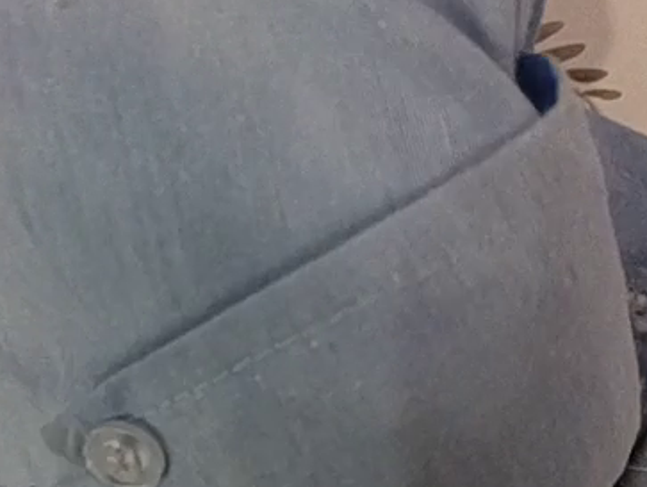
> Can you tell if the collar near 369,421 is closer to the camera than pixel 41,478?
yes
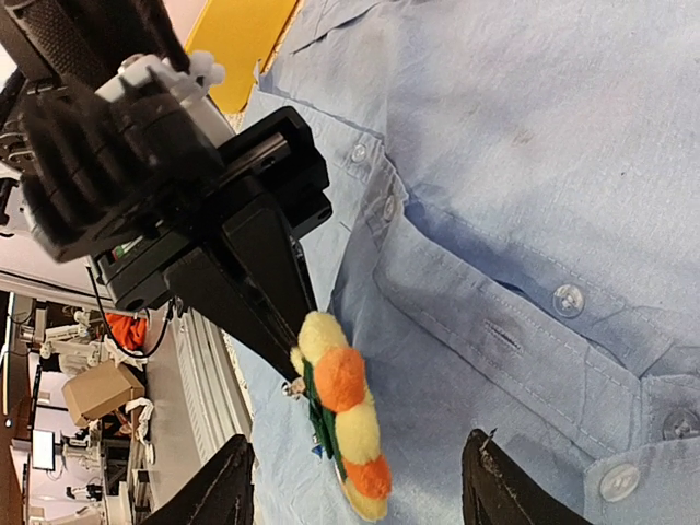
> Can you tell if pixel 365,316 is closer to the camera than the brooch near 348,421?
no
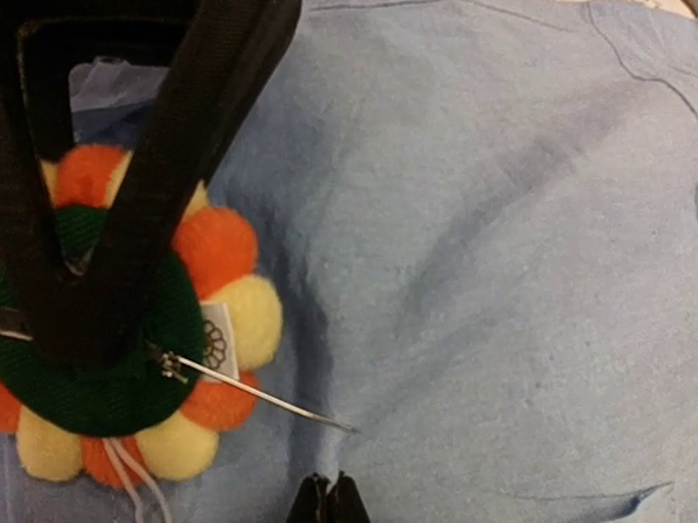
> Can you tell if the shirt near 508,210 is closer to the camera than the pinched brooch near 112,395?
no
